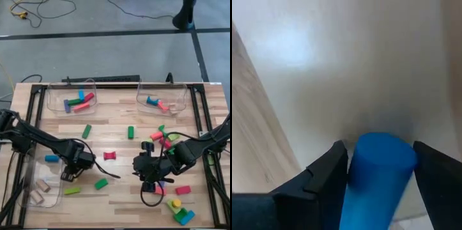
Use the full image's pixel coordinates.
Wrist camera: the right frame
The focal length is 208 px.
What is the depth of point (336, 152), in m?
0.09
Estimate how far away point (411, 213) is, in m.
0.14
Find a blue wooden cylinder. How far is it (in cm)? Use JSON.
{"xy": [377, 172], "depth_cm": 8.6}
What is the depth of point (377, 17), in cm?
8.8
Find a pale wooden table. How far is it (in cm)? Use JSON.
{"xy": [269, 76], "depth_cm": 9.4}
